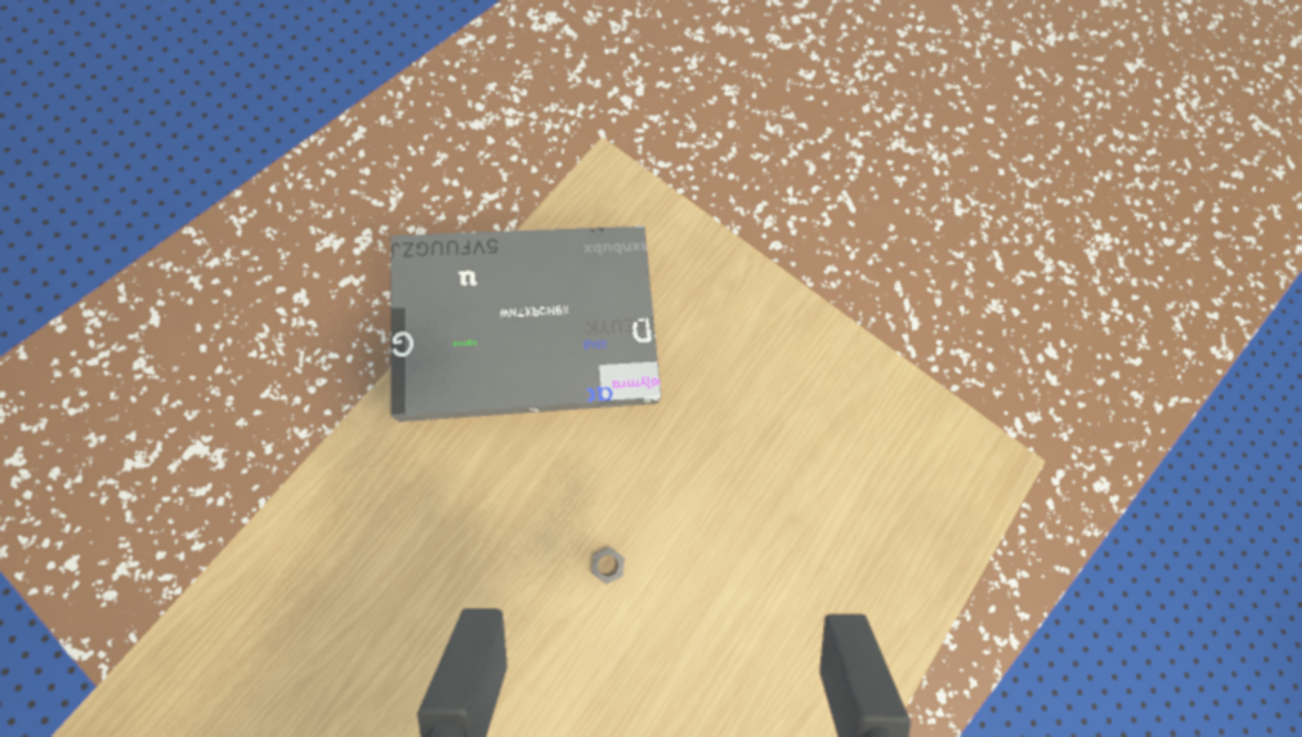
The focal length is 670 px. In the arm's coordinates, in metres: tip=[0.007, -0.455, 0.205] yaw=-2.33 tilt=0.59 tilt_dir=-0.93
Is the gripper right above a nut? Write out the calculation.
Nut: pixel (611, 576)
Going straight down, the gripper lands at: (607, 569)
Error right in the picture ≈ 0.002 m
Error up in the picture ≈ -0.004 m
Picture right, in the arm's axes = (cos(yaw), sin(yaw)) = (cos(-2.33), sin(-2.33)) = (-0.688, -0.725)
Picture up, in the arm's axes = (-sin(yaw), cos(yaw)) = (0.725, -0.688)
Move = error right · picture right + error up · picture up = 0.002 · (-0.688, -0.725) + (-0.004) · (0.725, -0.688) = (-0.004, 0.001) m
New position = tip + move = (0.007, -0.455) + (-0.004, 0.001) = (0.003, -0.454) m
Length of the move = √((-0.004)² + 0.001²) = 0.004 m
Lined up (within 0.02 m)? 0.004 < 0.02, so yes
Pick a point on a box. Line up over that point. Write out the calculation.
Box: pixel (521, 323)
Going straight down, the gripper lands at: (607, 569)
Error right in the picture ≈ -0.060 m
Error up in the picture ≈ 0.151 m
Picture right, in the arm's axes = (cos(yaw), sin(yaw)) = (cos(-2.33), sin(-2.33)) = (-0.688, -0.725)
Picture up, in the arm's axes = (-sin(yaw), cos(yaw)) = (0.725, -0.688)
Move = error right · picture right + error up · picture up = -0.060 · (-0.688, -0.725) + 0.151 · (0.725, -0.688) = (0.151, -0.060) m
New position = tip + move = (0.007, -0.455) + (0.151, -0.060) = (0.158, -0.515) m
Length of the move = √(0.151² + (-0.060)²) = 0.162 m
Lined up to begin with (within 0.02 m)? 0.162 ≥ 0.02, so no
